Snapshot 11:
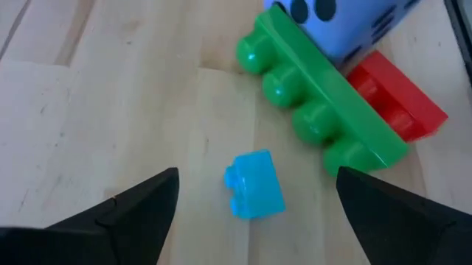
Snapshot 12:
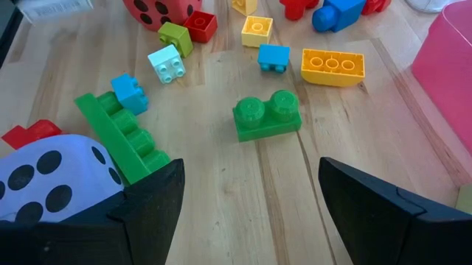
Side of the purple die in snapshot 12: left.
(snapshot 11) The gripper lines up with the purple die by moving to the right.
